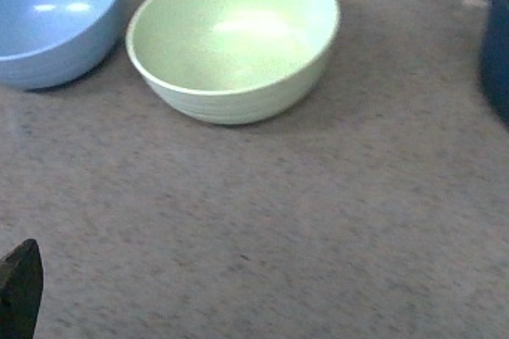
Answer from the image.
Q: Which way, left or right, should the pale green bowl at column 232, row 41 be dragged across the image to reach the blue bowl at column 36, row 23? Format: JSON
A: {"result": "left"}
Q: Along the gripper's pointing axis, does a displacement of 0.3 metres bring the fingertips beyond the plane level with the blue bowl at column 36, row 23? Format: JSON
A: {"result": false}
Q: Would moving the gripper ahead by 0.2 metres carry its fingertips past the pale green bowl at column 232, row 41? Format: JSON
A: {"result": false}
